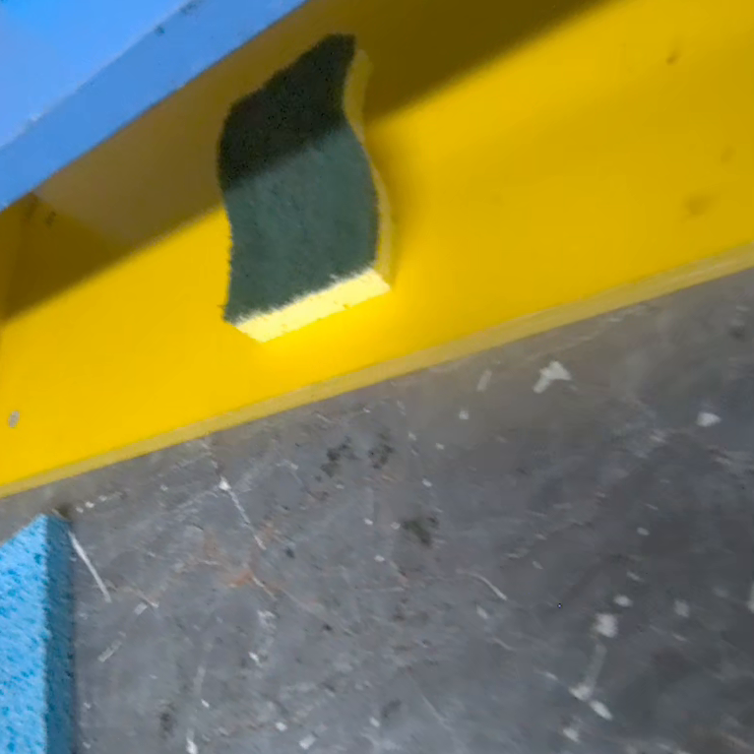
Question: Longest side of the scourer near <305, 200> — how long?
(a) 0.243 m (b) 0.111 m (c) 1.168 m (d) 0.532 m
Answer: (b)

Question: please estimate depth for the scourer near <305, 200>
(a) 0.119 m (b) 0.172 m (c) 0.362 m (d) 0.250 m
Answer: (d)

